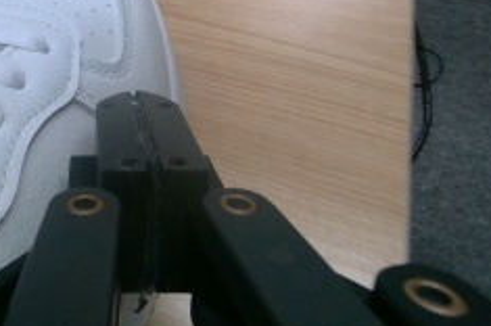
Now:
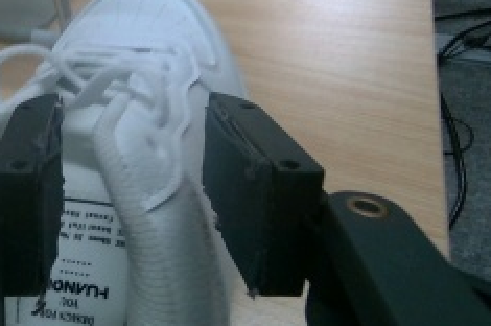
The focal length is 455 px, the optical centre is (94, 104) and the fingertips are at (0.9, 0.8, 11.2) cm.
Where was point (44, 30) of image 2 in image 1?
out of view
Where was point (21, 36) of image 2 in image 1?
out of view
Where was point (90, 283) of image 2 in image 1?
out of view
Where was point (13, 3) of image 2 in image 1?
out of view
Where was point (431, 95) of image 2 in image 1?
[405, 69]
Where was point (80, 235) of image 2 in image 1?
out of view
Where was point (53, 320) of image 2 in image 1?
out of view
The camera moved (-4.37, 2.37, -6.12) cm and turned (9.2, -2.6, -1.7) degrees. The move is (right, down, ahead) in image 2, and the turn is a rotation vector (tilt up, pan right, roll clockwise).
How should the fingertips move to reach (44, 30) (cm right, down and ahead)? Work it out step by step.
Same point in image 1: out of view, so can't triangulate
Estimated depth ≈ 30.9 cm
Right of the camera = (x − centre x) × depth / focal length = (44 − 94) × 30.9 / 455 = -3.4 cm
Down from the camera = (y − centre y) × depth / focal length = (30 − 104) × 30.9 / 455 = -5.0 cm
Offset = (right, down, depth) − fingertips = (-3.4, -5.0, 30.9) − (0.9, 0.8, 11.2) = (-4.3, -5.8, 19.7) cm
Between the fingers? no
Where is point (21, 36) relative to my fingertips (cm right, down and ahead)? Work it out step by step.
Same point in image 1: out of view, so can't triangulate
Estimated depth ≈ 31.5 cm
Right of the camera = (x − centre x) × depth / focal length = (21 − 94) × 31.5 / 455 = -5.1 cm
Down from the camera = (y − centre y) × depth / focal length = (36 − 104) × 31.5 / 455 = -4.7 cm
Offset = (right, down, depth) − fingertips = (-5.1, -4.7, 31.5) − (0.9, 0.8, 11.2) = (-6.0, -5.5, 20.3) cm
Between the fingers? no
